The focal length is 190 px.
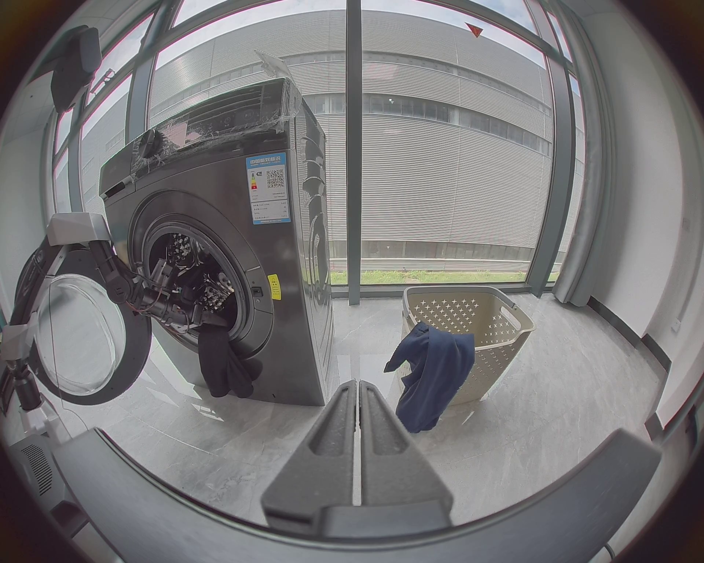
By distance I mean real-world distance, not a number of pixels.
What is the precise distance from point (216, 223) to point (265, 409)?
0.628 m

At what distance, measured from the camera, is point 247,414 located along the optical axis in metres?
0.537

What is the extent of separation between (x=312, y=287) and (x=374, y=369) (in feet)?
1.636

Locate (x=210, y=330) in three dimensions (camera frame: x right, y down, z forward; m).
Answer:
(-0.379, 0.133, 0.427)

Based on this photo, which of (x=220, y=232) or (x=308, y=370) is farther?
(x=308, y=370)

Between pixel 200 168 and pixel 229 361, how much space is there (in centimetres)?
45.3

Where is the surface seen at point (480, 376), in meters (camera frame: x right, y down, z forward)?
(0.398, 0.301, 0.489)

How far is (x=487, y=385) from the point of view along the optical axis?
0.523 metres

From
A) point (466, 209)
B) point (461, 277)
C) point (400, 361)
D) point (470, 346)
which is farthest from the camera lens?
point (461, 277)

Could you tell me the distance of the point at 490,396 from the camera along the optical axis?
0.570 meters

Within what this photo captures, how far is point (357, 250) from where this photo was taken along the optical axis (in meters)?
1.017

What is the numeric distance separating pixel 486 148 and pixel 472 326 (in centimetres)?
105.2

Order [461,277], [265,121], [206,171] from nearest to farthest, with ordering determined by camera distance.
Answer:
1. [265,121]
2. [206,171]
3. [461,277]

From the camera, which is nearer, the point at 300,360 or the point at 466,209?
the point at 300,360

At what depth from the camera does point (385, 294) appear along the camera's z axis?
1.212m

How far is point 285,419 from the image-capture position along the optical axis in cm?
54.0

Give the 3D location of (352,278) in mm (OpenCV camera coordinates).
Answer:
(-5, -15, 1084)

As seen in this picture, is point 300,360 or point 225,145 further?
point 300,360

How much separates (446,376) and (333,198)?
0.940 meters

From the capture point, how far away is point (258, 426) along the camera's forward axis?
1.656ft

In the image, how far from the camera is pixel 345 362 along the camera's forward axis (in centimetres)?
77.3

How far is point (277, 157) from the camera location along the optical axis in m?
0.252

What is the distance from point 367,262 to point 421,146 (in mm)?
753
